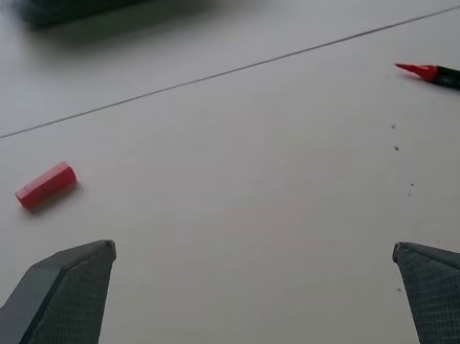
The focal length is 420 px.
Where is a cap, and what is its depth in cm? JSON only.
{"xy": [46, 184], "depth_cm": 22.4}
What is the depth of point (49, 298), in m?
0.067
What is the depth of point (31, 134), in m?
0.255
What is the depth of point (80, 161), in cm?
23.9
